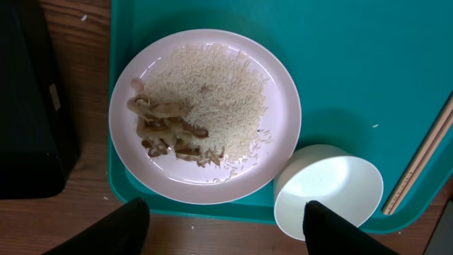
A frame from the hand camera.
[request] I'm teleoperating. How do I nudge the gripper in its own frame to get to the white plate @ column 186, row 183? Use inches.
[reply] Left 1.8 in, down 3.9 in, forward 5.5 in.
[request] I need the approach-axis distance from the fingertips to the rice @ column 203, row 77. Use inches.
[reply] 5.6 in.
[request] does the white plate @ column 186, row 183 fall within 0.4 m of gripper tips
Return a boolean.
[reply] True
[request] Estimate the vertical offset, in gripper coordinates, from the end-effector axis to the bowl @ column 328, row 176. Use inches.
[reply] Down 4.2 in.
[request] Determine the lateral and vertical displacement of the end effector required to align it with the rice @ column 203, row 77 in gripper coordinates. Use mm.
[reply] Left 21 mm, up 21 mm.
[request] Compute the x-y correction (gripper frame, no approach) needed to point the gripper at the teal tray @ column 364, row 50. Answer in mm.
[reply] Right 137 mm, up 42 mm.
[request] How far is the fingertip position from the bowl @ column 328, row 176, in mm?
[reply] 229 mm.
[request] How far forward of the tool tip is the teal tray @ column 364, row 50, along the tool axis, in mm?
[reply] 168 mm.
